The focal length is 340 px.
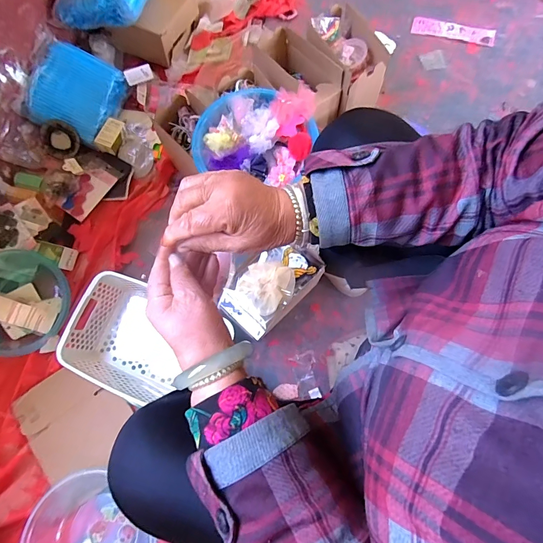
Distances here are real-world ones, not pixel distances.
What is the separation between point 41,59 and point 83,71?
0.379 ft

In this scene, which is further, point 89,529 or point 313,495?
point 89,529

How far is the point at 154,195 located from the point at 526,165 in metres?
0.80

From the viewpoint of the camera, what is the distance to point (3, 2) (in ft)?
2.53

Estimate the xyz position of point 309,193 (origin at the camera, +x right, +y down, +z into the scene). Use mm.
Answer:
(35, -72, 317)

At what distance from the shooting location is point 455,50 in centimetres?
100.0

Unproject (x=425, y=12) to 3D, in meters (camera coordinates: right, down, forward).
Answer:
(0.467, -0.788, 1.047)

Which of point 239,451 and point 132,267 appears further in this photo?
point 132,267

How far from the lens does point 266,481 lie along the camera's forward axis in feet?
0.86

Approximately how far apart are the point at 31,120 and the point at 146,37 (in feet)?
1.23

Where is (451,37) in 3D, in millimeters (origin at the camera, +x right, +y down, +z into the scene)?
(533, -693, 1018)

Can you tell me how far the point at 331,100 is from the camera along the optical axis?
833 millimetres

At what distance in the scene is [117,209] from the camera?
0.87 meters

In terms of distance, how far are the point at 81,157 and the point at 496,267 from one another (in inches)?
38.28

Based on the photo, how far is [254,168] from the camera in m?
0.64

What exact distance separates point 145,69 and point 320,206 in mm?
875

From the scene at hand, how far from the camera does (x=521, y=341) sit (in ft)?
0.64

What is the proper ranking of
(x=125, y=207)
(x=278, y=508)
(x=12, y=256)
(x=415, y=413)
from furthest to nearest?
(x=125, y=207) > (x=12, y=256) > (x=278, y=508) > (x=415, y=413)

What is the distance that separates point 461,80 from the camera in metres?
0.97

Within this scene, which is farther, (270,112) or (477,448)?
(270,112)

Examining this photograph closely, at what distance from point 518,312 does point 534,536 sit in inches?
4.44

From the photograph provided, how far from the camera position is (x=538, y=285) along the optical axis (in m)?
0.20

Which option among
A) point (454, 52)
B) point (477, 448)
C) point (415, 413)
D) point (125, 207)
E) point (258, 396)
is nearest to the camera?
point (477, 448)
